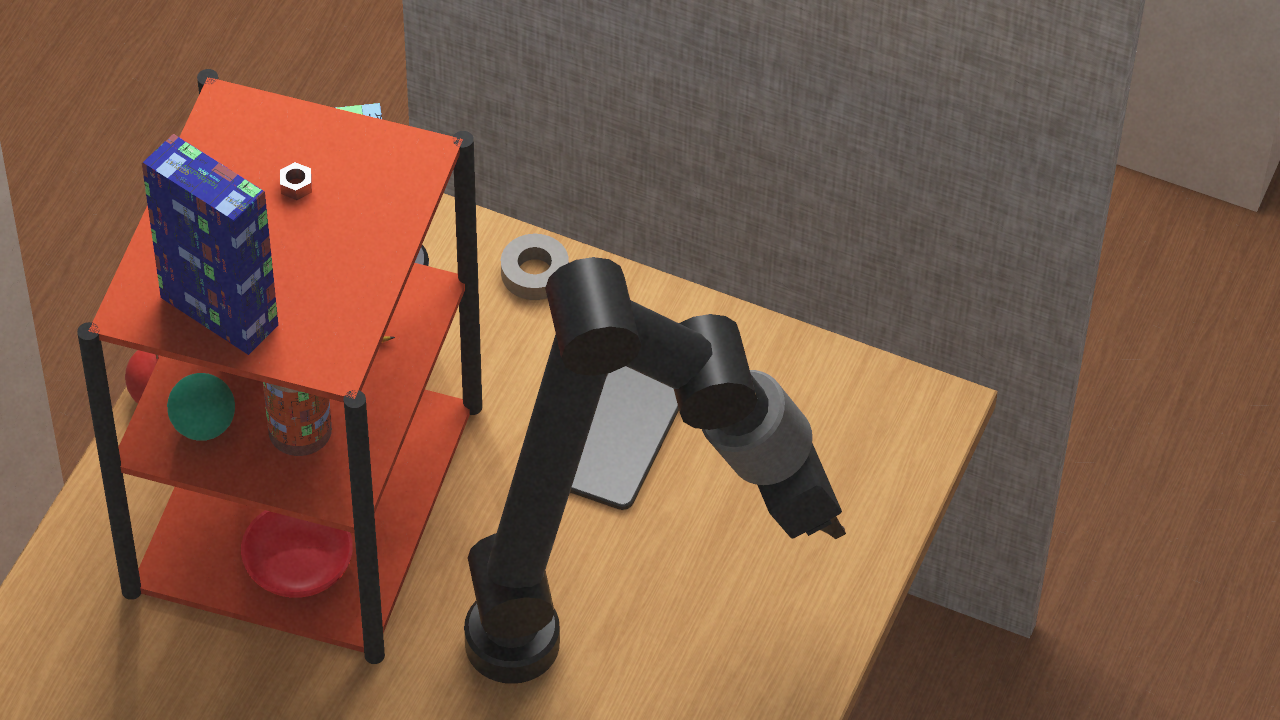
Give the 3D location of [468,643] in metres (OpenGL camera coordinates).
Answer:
(-0.149, -0.247, -3.506)

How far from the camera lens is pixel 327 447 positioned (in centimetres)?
341.9

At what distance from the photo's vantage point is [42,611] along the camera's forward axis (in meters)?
3.556

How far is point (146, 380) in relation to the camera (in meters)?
3.640

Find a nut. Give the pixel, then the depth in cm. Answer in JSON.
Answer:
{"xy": [295, 174], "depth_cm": 334.0}

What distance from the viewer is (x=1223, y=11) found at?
4642mm

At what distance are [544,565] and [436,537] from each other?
0.717 feet

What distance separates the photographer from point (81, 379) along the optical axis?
472.9 cm

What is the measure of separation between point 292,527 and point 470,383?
8.24 inches

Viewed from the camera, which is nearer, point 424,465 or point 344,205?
point 344,205

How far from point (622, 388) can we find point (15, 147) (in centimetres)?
147.3

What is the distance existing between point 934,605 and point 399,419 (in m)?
1.267

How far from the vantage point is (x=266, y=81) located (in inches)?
196.70

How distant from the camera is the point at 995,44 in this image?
3.775 m

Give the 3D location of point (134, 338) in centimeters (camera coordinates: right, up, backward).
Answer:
(-40.8, 1.7, -324.7)

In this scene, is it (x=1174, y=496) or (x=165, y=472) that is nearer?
(x=165, y=472)

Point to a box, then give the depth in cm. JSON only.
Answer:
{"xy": [211, 243], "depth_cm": 314.5}

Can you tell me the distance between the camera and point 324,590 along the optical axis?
356.2 centimetres

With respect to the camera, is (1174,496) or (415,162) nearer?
(415,162)
